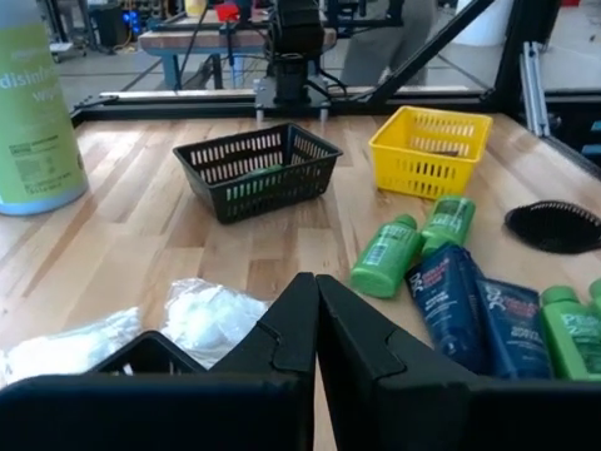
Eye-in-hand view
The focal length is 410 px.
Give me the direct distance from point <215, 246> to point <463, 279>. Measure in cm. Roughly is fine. Approximately 21 centimeters.
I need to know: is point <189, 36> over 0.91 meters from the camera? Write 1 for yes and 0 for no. 1
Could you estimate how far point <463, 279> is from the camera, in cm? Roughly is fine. It's about 30 centimeters away.
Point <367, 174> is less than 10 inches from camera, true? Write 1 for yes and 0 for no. 0
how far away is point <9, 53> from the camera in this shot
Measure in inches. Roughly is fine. Approximately 14 inches.
